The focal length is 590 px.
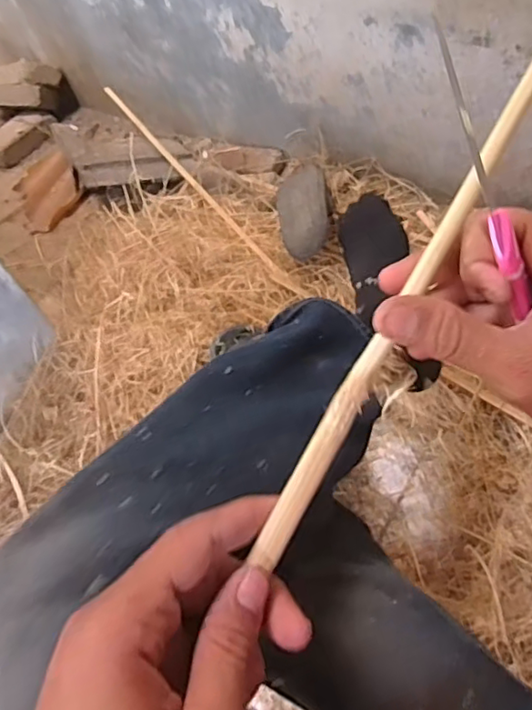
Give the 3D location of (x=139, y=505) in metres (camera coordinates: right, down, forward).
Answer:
(-0.063, 0.076, 0.343)

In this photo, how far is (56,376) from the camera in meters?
1.13

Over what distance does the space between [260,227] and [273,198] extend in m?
0.09

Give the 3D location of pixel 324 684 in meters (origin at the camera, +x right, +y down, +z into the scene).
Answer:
(0.046, 0.224, 0.447)

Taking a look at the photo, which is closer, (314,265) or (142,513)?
(142,513)

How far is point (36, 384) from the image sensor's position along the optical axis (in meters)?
1.11

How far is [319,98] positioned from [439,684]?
113.0 cm

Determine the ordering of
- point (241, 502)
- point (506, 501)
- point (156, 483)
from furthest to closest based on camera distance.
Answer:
point (506, 501) > point (156, 483) > point (241, 502)

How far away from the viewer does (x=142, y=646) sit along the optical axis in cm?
22.1

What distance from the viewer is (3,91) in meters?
1.67

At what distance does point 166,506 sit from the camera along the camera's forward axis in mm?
349

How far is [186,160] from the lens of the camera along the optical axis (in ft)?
4.87

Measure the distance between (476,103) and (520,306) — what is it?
0.94m

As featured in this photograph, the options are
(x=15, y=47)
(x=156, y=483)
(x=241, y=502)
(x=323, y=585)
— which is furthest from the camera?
(x=15, y=47)

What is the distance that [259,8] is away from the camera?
114.5 cm

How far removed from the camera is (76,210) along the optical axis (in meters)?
1.52

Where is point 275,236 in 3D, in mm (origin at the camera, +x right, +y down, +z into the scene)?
(27, -260, 1237)

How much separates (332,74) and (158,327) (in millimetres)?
628

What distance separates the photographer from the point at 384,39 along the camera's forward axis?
3.358ft

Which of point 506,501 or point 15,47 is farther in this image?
point 15,47

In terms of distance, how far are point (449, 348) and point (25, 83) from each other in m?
1.79

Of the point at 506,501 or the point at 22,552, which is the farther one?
the point at 506,501

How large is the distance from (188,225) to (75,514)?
0.97m
